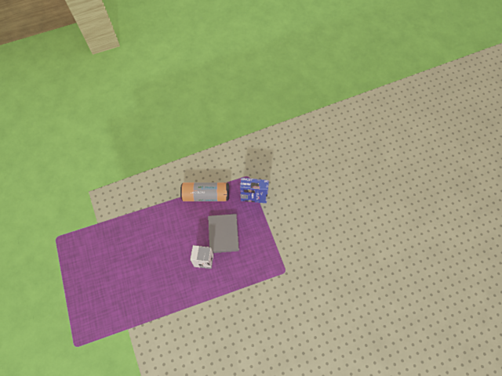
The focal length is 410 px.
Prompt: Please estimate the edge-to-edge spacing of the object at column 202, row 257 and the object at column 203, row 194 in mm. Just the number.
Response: 144

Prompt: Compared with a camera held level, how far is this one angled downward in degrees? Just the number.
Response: 67

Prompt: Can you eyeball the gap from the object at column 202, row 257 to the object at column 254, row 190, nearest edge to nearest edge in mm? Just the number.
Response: 175

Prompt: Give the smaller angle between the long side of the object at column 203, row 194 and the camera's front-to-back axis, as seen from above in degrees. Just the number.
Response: 89

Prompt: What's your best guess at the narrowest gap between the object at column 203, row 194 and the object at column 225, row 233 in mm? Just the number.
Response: 40

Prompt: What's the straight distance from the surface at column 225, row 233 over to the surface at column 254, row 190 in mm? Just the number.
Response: 144

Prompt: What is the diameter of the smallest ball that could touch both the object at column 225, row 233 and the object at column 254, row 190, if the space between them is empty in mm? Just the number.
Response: 47

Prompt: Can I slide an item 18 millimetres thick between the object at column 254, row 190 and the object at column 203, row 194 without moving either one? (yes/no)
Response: Yes.

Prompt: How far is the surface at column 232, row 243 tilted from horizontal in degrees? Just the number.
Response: 0

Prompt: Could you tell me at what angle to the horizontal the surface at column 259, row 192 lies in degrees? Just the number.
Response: 88

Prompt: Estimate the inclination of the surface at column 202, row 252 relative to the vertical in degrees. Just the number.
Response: 90

